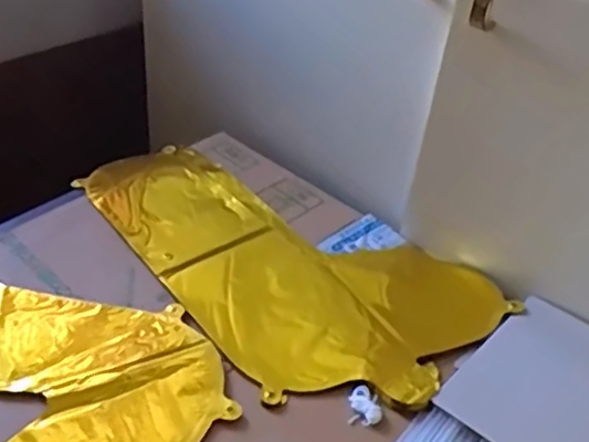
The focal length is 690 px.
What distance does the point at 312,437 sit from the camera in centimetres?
49.5

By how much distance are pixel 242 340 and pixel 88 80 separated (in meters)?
0.713

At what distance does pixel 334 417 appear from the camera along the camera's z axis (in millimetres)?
512

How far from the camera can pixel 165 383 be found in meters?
0.510

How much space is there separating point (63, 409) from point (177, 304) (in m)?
0.128

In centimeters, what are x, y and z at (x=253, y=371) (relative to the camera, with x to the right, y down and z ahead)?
(-3.2, 11.6, 53.3)

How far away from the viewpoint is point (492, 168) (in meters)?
0.641

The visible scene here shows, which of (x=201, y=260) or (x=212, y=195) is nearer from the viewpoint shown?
(x=201, y=260)

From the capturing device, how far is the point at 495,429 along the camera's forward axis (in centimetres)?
51.3

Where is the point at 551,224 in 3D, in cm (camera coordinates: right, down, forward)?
(23.6, 0.4, 65.1)

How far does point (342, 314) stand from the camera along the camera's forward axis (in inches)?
22.97

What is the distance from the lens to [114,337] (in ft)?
1.769

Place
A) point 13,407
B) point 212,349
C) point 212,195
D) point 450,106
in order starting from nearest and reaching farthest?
point 13,407 < point 212,349 < point 450,106 < point 212,195

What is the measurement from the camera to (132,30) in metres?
1.081

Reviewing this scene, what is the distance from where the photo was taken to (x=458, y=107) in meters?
0.614

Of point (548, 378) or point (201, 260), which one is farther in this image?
point (201, 260)

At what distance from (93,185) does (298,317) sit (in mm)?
281

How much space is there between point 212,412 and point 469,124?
33.4 centimetres

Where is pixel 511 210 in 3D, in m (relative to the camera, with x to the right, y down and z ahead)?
(0.200, -0.010, 0.652)

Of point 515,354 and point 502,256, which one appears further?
point 502,256

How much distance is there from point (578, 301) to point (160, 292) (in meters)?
0.381

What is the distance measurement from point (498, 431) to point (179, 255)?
30.5 centimetres

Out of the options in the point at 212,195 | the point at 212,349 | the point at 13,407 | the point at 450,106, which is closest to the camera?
the point at 13,407
